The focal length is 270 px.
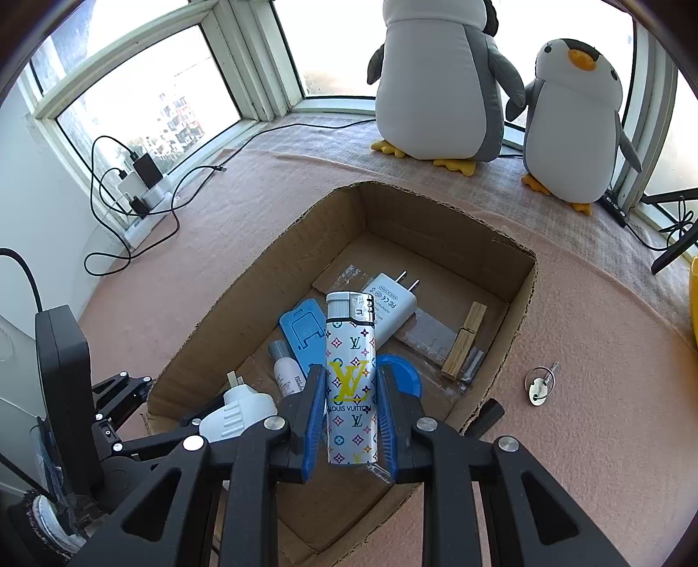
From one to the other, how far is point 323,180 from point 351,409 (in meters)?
0.302

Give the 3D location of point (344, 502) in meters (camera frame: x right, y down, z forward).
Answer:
(-0.004, 0.136, 0.149)

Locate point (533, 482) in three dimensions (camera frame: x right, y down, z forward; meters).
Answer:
(0.050, 0.049, 0.049)

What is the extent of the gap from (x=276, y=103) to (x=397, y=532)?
29.01 inches

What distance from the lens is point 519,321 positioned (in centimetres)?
12.6

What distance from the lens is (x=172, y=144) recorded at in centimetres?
41.0

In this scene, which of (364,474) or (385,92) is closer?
(364,474)

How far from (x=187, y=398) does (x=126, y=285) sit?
0.293 metres

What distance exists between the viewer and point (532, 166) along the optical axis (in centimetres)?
24.2

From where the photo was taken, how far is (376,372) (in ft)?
0.387

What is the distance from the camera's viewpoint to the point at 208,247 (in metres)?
0.313

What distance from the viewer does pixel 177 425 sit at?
0.170 meters

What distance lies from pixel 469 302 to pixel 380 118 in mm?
276

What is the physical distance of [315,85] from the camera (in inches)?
17.87

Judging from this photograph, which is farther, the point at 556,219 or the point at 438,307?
the point at 556,219

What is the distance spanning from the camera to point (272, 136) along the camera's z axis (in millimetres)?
459

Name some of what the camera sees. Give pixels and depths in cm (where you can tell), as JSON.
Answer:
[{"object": "small metal key ring", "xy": [541, 385]}, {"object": "white patterned lighter", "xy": [351, 371], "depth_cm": 11.3}, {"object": "open cardboard box", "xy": [521, 279], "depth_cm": 16.4}]

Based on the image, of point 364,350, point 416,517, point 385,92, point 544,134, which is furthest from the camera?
point 385,92
